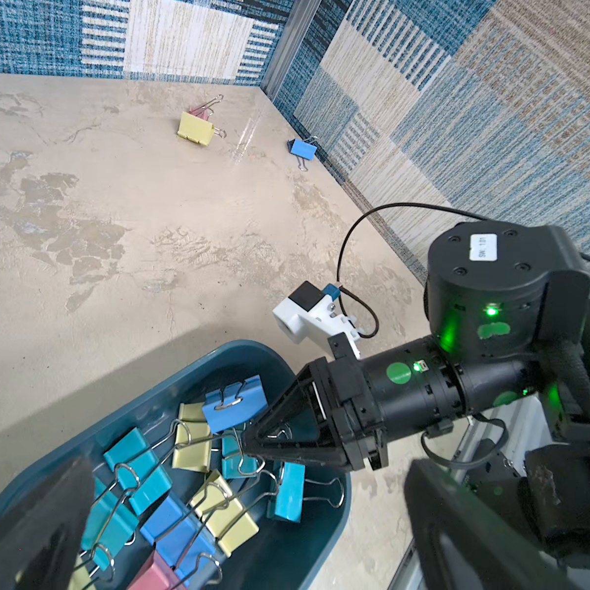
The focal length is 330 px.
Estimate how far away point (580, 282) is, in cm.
16.1
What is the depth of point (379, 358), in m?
0.232
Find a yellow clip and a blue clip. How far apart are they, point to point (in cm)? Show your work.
Yellow clip: at (191, 457), depth ≈ 27.8 cm
Blue clip: at (231, 404), depth ≈ 28.2 cm
Difference across the image ≈ 5.2 cm
Depth difference = 28.2 - 27.8 = 0.4 cm
Total distance = √(difference across the image² + depth difference²) = √(5.2² + 0.4²) = 5.2 cm
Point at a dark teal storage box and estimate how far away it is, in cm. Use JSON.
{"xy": [280, 558], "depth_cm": 26.0}
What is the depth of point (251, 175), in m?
0.547
